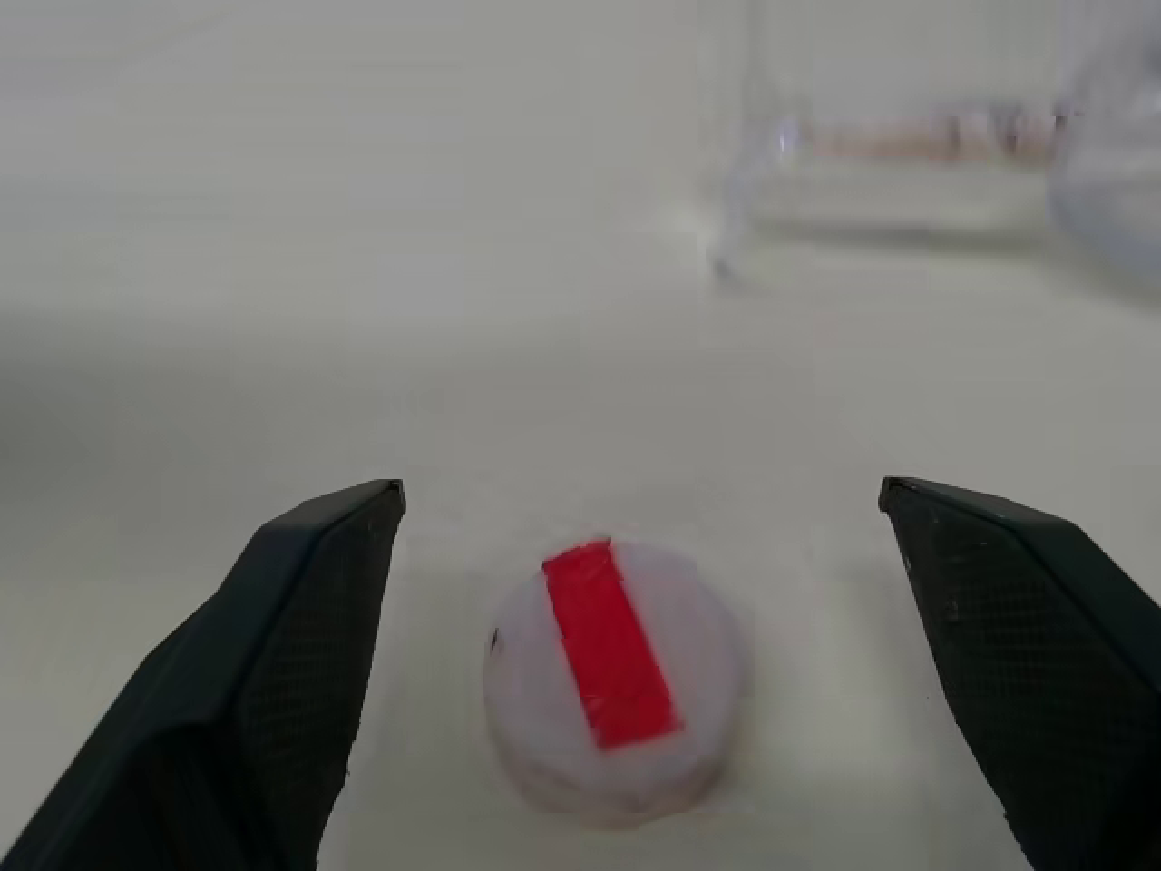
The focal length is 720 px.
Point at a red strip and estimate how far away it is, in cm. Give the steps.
Location: (612, 677)
Endpoints: (573, 549), (640, 741)
Apparent span = √((640 - 573)² + (741 - 549)²) = 203 px
Actual span ≈ 2.6 cm
Depth = focal length × actual span / apparent span = 720 × 2.6 / 203 = 9.2 cm
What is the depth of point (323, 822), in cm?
7.2
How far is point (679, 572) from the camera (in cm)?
10.1
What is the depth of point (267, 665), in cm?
6.1
